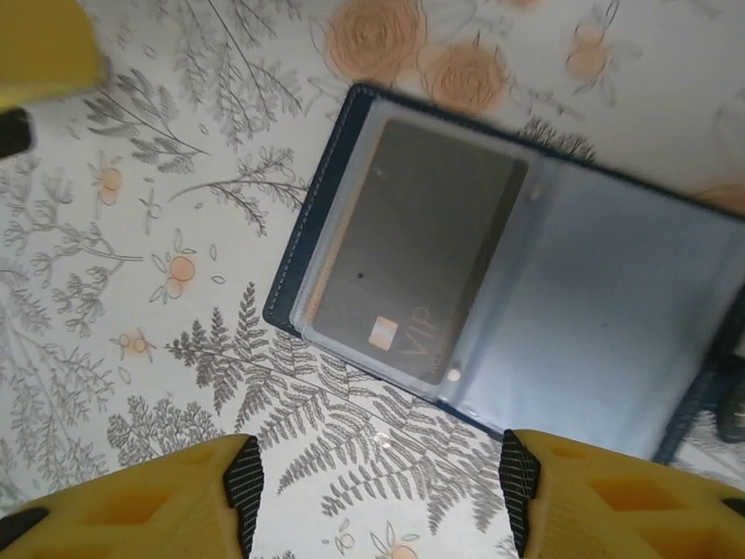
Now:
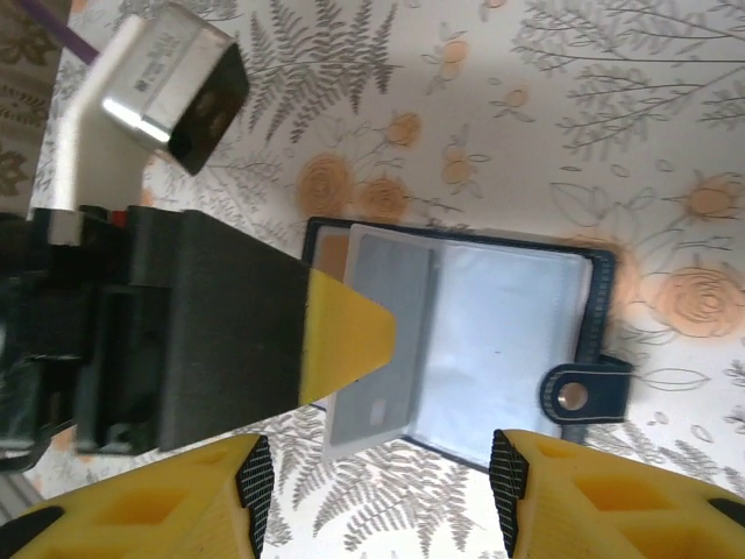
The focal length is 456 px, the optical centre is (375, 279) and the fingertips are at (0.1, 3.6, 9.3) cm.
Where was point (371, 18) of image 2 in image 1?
out of view
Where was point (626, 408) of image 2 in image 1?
out of view
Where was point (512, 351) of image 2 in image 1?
[627, 327]
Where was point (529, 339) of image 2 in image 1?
[653, 317]
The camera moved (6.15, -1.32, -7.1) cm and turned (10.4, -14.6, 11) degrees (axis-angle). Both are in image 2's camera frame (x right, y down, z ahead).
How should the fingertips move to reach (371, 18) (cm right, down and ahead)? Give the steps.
In image 1: out of view, so can't triangulate
Depth by eye ≈ 25.1 cm
Right of the camera = (x − centre x) × depth / focal length = (371 − 375) × 25.1 / 456 = -0.2 cm
Down from the camera = (y − centre y) × depth / focal length = (18 − 279) × 25.1 / 456 = -14.4 cm
Offset = (right, down, depth) − fingertips = (-0.2, -14.4, 25.1) − (0.1, 3.6, 9.3) = (-0.3, -18.0, 15.8) cm
Would closing now pinch that exact spot? no
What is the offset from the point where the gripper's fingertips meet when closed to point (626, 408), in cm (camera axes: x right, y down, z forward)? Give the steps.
In image 1: out of view, so can't triangulate
Depth by eye ≈ 16.7 cm
Right of the camera = (x − centre x) × depth / focal length = (626 − 375) × 16.7 / 456 = 9.2 cm
Down from the camera = (y − centre y) × depth / focal length = (408 − 279) × 16.7 / 456 = 4.7 cm
Offset = (right, down, depth) − fingertips = (9.2, 4.7, 16.7) − (0.1, 3.6, 9.3) = (9.1, 1.1, 7.4) cm
Would closing now pinch that exact spot? no
